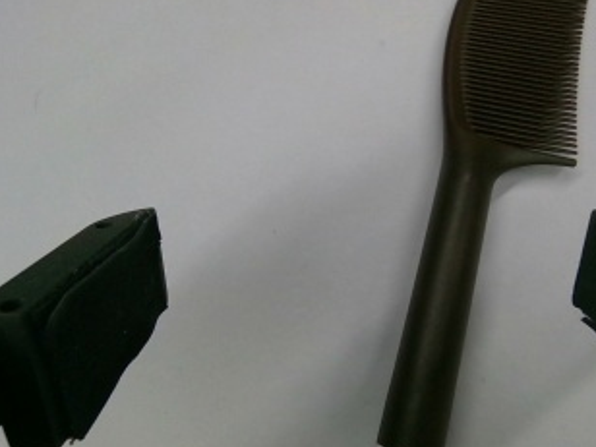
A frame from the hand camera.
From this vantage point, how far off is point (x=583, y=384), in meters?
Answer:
Depth: 0.12 m.
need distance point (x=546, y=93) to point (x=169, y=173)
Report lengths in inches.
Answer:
Straight line: 6 in.
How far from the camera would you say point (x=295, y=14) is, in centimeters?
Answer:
Close to 20 cm.
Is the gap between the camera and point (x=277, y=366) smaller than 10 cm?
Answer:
no
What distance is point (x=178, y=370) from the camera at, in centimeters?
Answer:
Around 16 cm.
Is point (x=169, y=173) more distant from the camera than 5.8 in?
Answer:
yes
